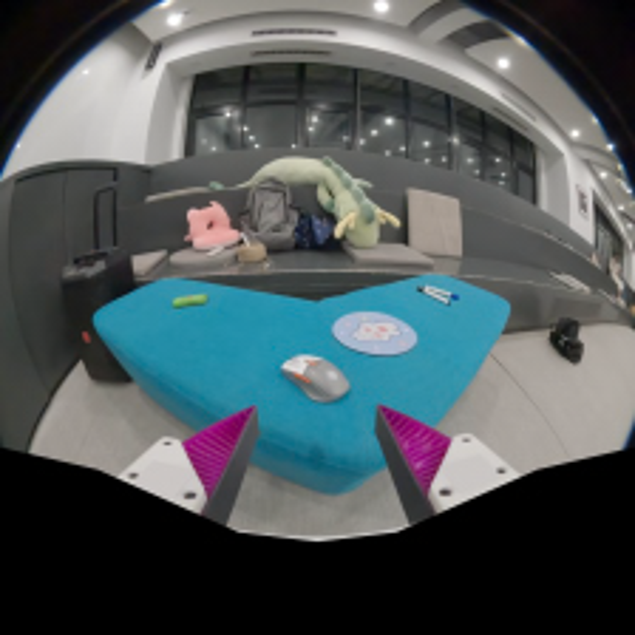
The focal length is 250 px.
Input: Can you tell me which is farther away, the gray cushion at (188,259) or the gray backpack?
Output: Given the gray cushion at (188,259) and the gray backpack, the farther one from the lens is the gray backpack.
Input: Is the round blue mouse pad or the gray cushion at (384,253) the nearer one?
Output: The nearer to the camera, of the round blue mouse pad and the gray cushion at (384,253), is the round blue mouse pad.
